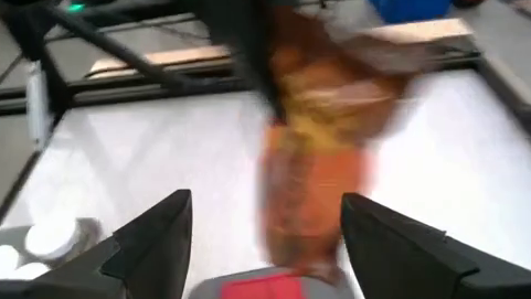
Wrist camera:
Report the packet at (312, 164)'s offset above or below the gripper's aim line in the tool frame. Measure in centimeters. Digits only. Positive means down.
-0.3

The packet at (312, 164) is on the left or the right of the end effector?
right

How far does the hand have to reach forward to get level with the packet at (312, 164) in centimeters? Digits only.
2.4

